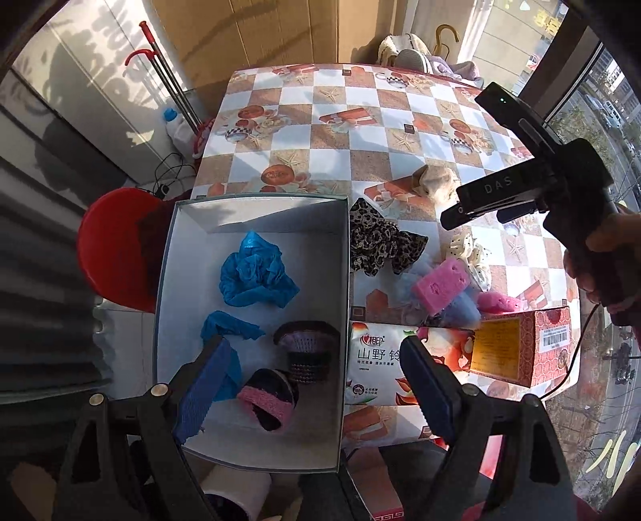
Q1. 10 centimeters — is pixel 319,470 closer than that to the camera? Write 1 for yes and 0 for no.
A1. 0

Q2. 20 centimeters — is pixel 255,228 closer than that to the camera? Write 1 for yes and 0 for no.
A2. 0

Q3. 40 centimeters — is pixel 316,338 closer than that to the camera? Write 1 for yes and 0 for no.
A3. 1

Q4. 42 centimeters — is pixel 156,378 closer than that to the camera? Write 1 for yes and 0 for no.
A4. 1

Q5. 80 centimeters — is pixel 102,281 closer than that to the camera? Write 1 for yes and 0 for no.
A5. 1

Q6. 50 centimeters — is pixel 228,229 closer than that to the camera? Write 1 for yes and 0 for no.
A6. 1

